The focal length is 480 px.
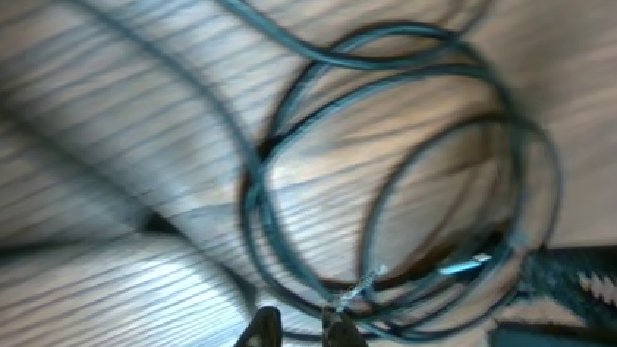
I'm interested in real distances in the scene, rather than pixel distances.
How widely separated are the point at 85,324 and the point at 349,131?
129mm

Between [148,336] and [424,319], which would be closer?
[148,336]

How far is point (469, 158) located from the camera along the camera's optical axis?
0.771ft

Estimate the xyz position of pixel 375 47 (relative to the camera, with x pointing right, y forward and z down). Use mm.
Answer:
(26, 184, -49)

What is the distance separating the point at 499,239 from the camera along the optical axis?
27.5cm

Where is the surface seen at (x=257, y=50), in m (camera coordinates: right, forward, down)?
(-0.018, 0.165, -0.043)

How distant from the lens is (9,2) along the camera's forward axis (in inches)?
5.08

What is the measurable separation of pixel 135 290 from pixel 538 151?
0.695ft

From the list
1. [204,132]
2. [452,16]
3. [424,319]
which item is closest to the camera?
[204,132]

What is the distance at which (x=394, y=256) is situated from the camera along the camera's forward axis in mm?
244

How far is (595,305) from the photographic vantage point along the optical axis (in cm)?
20.7

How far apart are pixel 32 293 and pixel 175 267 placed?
50 millimetres

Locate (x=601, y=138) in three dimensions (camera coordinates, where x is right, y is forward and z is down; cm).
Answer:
(17.1, 27.4, -2.1)

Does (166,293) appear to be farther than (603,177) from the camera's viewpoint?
No

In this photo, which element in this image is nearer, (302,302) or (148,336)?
(148,336)

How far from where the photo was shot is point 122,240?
0.176 metres

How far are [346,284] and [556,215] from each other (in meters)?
0.145

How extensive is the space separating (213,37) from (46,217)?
83 millimetres

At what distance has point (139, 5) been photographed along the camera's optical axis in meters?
0.143

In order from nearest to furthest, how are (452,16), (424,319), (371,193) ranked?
(452,16)
(371,193)
(424,319)

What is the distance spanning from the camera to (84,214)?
0.543ft

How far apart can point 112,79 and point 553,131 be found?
0.718 ft

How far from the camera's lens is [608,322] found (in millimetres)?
200
